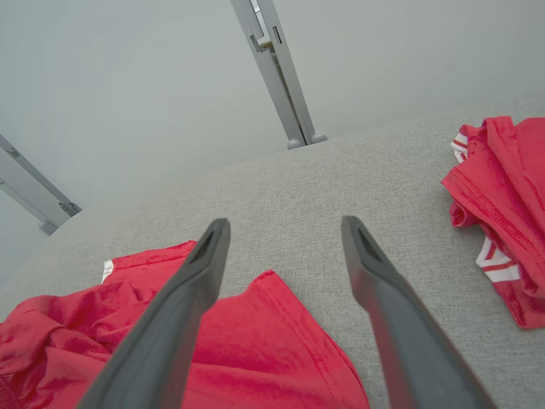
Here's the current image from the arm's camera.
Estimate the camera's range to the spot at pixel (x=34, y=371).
Approximately 22.6 centimetres.
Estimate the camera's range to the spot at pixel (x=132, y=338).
Approximately 6.3 centimetres.
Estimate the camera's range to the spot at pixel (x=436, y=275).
Approximately 20.9 centimetres.
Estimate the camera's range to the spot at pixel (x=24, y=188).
Approximately 103.4 centimetres.
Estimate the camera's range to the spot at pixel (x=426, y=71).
Approximately 57.9 centimetres.
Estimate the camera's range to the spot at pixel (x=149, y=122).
Approximately 81.0 centimetres.
